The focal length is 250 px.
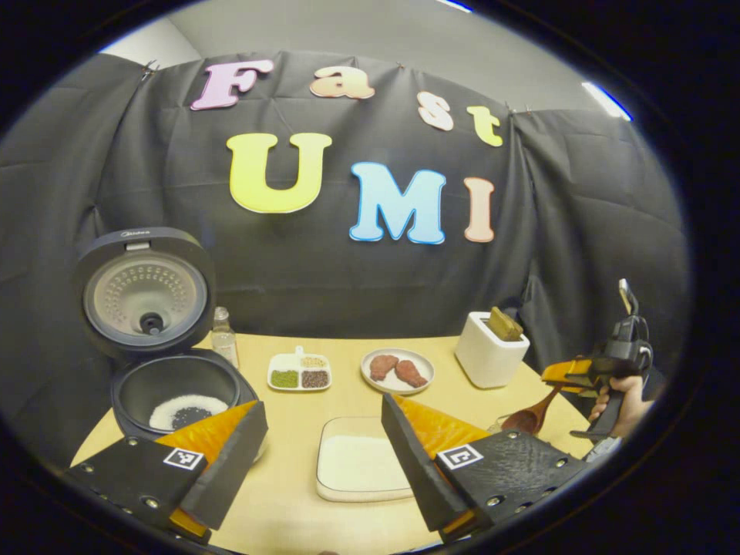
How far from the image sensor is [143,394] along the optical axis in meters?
0.238

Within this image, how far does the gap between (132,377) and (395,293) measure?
879mm

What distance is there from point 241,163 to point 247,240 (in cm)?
30.6

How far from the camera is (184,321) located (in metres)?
0.333

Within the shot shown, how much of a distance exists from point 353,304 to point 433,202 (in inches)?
21.75

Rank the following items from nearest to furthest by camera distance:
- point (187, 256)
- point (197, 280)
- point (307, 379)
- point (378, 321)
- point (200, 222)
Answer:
point (187, 256), point (197, 280), point (307, 379), point (200, 222), point (378, 321)

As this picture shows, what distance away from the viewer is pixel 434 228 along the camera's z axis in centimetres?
94.4

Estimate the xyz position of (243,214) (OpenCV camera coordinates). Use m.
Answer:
(-0.398, -0.237, 0.695)

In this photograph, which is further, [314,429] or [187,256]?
[314,429]

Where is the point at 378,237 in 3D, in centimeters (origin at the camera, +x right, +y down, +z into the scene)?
(3.2, -16.2, 87.9)

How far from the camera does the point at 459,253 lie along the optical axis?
1019 mm

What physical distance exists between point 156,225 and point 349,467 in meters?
0.937

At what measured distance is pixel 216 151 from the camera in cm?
60.5

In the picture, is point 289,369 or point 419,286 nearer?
point 289,369

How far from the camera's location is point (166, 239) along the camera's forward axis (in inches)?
9.23

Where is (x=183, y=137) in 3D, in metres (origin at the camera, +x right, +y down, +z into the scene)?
(-0.609, -0.575, 0.537)

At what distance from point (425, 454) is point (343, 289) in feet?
2.684

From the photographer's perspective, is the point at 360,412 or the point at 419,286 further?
the point at 419,286

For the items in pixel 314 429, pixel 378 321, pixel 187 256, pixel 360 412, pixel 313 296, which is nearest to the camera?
pixel 187 256

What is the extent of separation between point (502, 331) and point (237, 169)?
3.135 feet

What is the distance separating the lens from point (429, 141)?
857 mm

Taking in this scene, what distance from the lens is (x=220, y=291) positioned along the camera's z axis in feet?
2.373

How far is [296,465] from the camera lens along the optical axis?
11.62 inches
